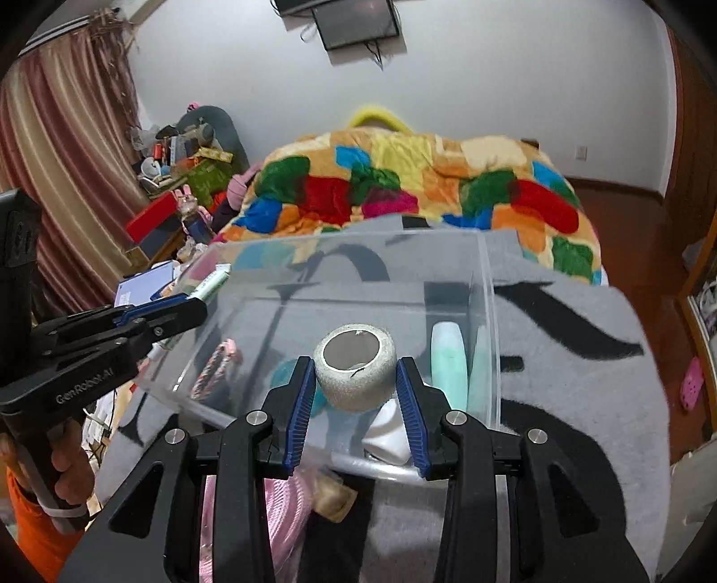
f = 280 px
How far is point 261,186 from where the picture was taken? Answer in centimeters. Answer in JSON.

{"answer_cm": 65.7}

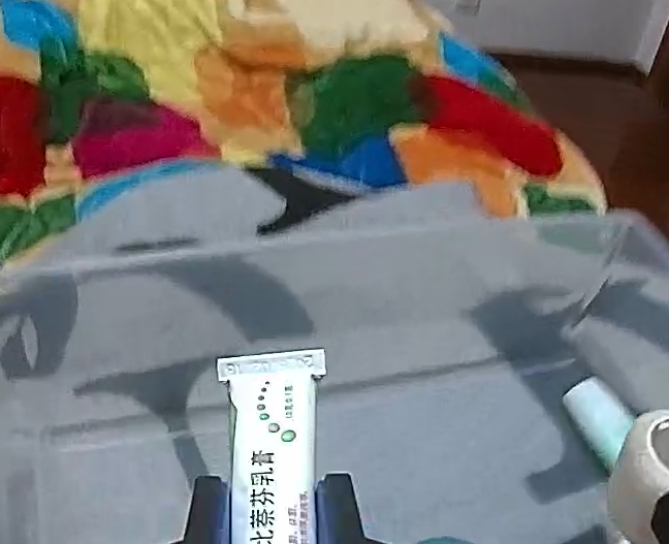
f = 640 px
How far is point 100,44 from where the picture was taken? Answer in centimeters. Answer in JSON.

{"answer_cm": 64.4}

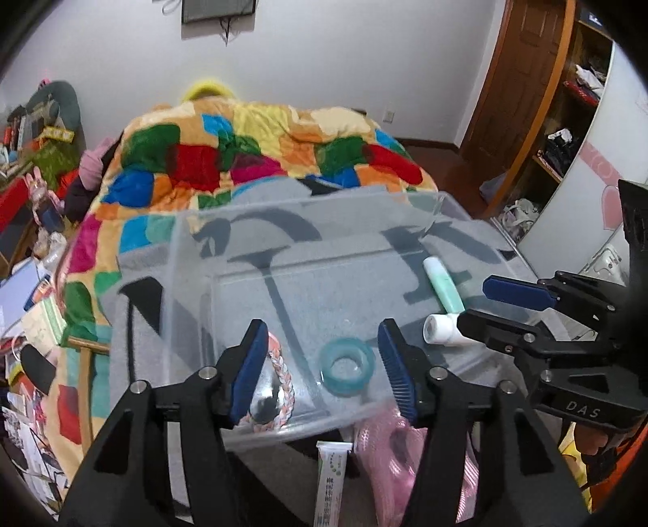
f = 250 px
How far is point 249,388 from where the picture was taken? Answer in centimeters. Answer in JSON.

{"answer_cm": 8.2}

